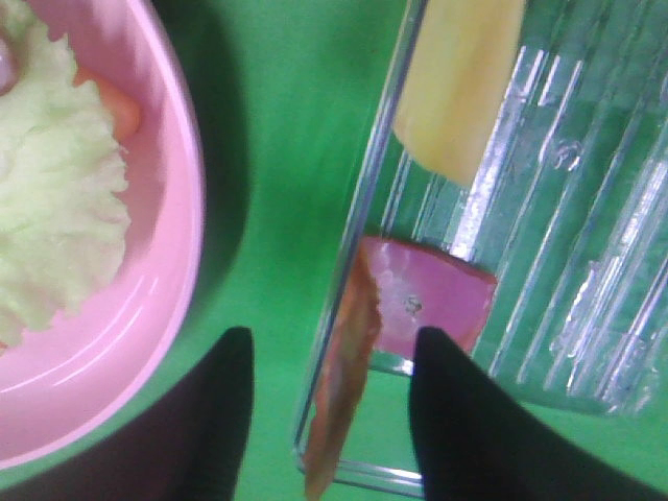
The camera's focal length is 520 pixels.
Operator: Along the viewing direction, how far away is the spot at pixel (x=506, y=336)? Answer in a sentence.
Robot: In camera coordinates, the spot at pixel (x=506, y=336) has a depth of 19.2 centimeters.
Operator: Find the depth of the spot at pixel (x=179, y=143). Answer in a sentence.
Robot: The spot at pixel (x=179, y=143) sits 14.4 centimeters from the camera.
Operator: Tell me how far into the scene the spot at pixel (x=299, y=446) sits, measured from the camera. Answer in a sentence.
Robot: In this image, the depth of the spot at pixel (x=299, y=446) is roughly 21.0 centimeters.
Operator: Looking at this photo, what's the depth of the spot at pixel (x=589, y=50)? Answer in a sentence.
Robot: The spot at pixel (x=589, y=50) appears at a camera distance of 15.9 centimeters.
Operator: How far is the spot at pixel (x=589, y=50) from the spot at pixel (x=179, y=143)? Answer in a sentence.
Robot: Between the spot at pixel (x=589, y=50) and the spot at pixel (x=179, y=143), the distance is 12.4 centimeters.
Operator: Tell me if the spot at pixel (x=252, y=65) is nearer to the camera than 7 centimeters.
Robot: no
